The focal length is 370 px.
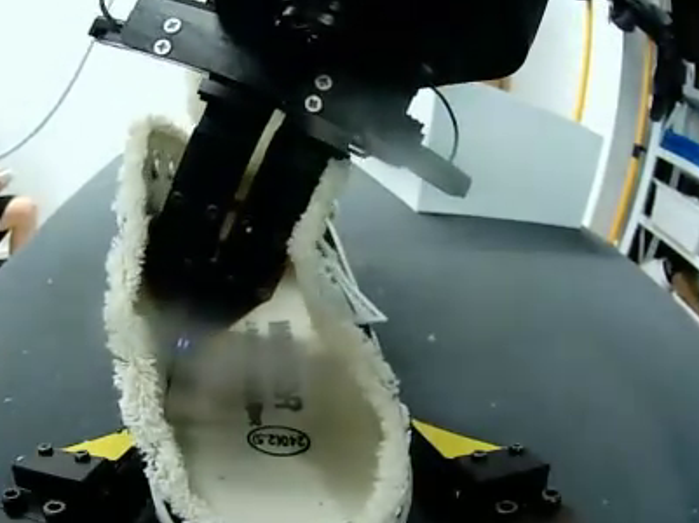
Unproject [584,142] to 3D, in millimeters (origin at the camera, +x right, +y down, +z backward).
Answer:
(310, -159, -390)

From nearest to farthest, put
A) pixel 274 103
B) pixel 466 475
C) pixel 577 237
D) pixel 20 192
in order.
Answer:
pixel 466 475 < pixel 274 103 < pixel 577 237 < pixel 20 192

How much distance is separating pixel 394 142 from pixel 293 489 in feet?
0.327

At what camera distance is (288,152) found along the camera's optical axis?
0.102 meters

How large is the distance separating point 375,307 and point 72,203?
1.069 feet

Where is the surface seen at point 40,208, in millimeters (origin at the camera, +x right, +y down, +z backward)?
(-1366, -288, -1228)

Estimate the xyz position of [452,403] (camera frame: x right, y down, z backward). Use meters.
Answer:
(0.048, 0.061, -0.152)

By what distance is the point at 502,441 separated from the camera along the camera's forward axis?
0.135 meters

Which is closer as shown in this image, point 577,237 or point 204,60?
point 204,60

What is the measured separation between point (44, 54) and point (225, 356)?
169.7cm

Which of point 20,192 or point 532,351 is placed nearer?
point 532,351

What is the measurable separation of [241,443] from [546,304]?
239mm

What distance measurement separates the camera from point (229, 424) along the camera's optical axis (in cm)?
9.4

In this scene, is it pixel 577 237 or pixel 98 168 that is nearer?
pixel 577 237

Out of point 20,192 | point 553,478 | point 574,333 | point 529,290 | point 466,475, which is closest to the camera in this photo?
point 466,475

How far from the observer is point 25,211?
925 mm

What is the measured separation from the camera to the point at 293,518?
2.71 inches

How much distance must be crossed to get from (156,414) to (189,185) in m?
0.064

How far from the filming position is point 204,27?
0.079 meters

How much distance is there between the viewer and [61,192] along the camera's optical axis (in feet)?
4.073

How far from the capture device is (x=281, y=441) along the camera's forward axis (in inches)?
3.61

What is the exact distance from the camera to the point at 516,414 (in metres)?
0.150

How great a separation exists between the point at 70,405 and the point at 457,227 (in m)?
0.339
